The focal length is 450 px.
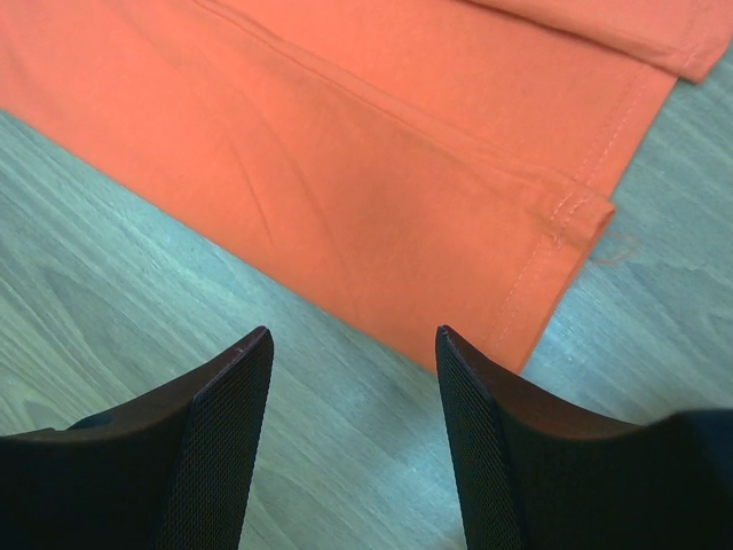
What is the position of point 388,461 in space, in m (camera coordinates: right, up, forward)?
(0.009, -0.091, 0.222)

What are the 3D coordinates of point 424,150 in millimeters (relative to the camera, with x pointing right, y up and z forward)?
(26, 60, 212)

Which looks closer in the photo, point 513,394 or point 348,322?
point 513,394

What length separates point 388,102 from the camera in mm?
213

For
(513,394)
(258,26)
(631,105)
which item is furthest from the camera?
(258,26)

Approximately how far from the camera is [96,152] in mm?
235

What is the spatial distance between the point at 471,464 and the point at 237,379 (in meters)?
0.058

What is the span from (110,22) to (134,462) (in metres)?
0.251

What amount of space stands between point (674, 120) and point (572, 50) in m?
0.054

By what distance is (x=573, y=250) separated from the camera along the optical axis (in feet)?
0.666

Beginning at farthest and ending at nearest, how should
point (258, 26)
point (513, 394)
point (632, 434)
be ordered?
1. point (258, 26)
2. point (513, 394)
3. point (632, 434)

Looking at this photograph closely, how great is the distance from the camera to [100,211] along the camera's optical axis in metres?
0.239

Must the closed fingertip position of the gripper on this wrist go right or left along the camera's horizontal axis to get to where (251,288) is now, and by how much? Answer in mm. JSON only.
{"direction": "left", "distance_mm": 54}

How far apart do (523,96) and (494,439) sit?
174 millimetres

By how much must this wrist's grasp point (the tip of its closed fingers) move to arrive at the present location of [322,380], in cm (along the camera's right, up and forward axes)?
(-1.8, -3.2, 7.6)

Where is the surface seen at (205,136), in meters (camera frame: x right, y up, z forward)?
(-0.083, 0.071, 0.226)

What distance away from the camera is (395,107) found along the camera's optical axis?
0.212m

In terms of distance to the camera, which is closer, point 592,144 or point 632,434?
point 632,434

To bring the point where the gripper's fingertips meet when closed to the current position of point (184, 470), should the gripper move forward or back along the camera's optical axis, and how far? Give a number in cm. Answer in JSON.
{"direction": "back", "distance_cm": 6.9}

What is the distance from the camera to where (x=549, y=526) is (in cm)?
6.1

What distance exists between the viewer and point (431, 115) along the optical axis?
0.691 ft

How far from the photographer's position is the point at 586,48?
0.199m

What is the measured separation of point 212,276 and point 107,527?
18.0 centimetres

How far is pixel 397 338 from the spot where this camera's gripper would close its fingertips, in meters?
0.072

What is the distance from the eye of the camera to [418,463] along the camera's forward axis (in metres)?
0.220

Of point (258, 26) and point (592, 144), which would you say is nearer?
point (592, 144)

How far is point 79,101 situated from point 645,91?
27.8 cm
